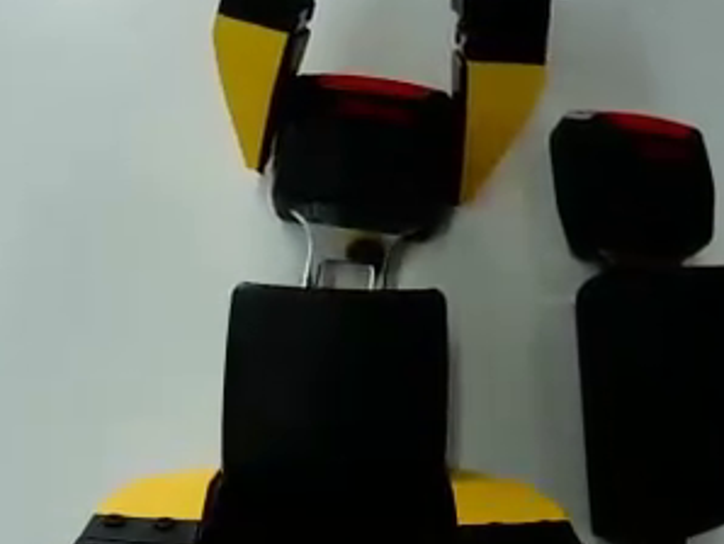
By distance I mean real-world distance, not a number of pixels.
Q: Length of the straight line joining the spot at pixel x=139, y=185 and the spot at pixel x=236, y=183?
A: Roughly 3.4cm.
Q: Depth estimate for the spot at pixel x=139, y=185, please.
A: 15.8cm, roughly.
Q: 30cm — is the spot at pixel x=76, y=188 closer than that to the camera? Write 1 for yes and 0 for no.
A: 1
